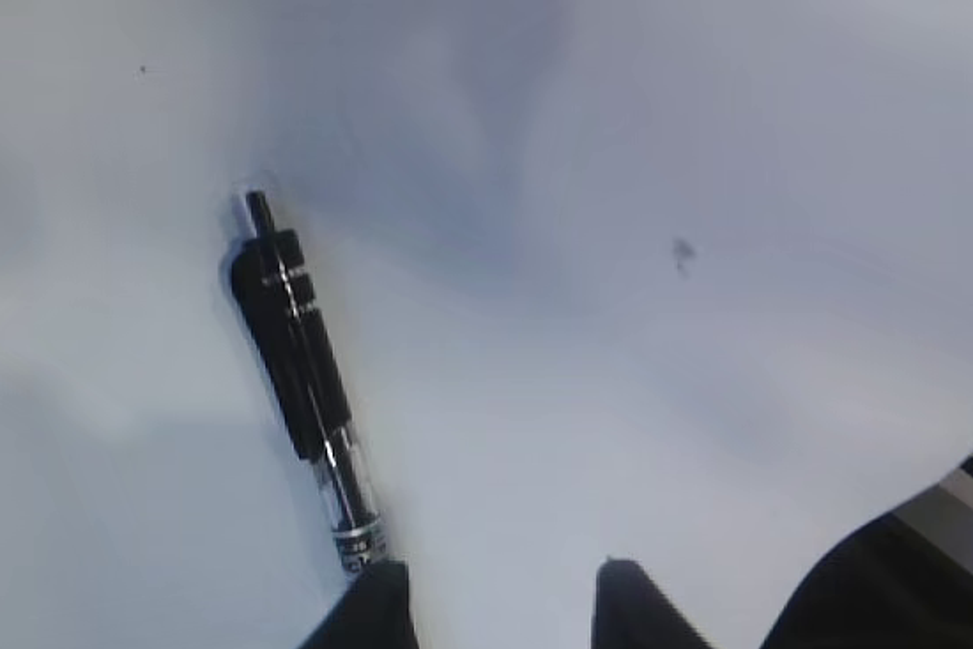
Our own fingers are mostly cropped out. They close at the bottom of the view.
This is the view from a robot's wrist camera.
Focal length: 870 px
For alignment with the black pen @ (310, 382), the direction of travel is left.
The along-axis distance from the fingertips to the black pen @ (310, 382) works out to 7.2 cm.
